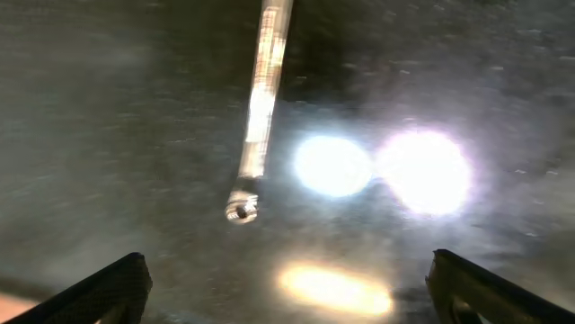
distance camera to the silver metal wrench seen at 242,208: 21.6 cm
